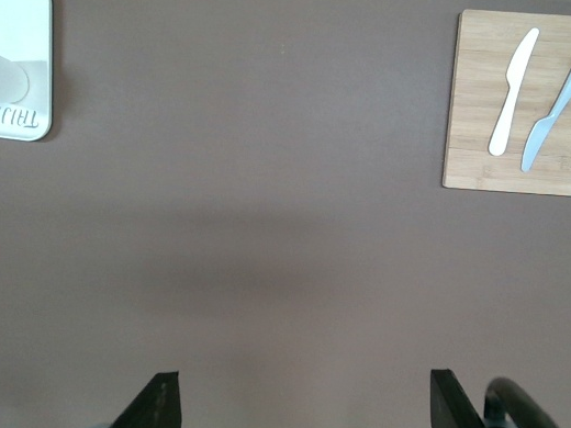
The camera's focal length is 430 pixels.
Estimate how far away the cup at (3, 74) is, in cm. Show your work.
True size ~ 6.0 cm
Opposite edges: (3, 57), (3, 102)
Size in pixels = 102 - 57 = 45 px
Depth = focal length * true size / size in pixels = 430 * 6.0 / 45 = 57.3 cm
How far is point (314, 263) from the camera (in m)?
0.638
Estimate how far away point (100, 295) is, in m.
0.650
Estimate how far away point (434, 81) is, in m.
0.592
